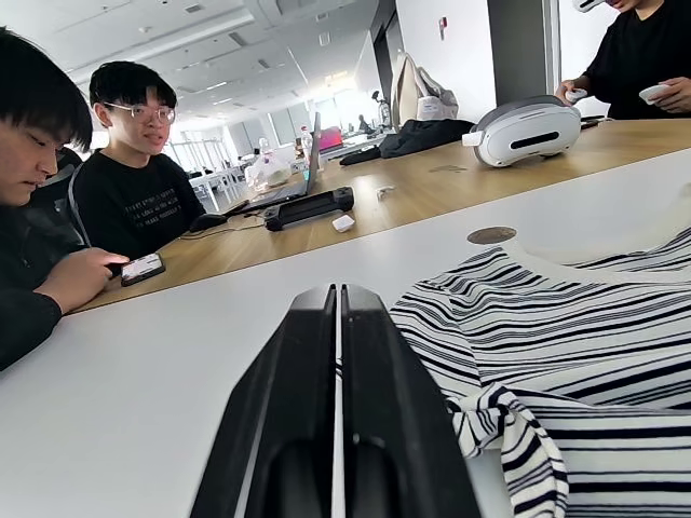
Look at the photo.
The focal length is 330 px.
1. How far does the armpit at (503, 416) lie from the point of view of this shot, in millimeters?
around 148 millimeters
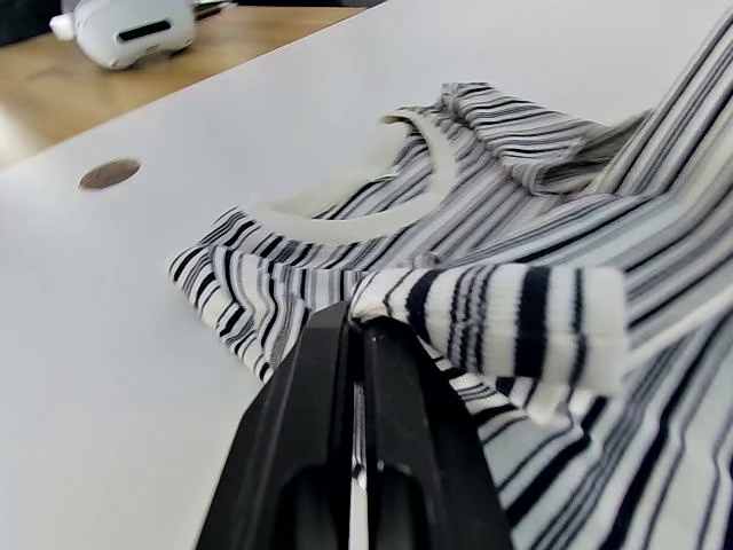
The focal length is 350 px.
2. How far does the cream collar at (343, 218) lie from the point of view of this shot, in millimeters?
around 203 millimeters
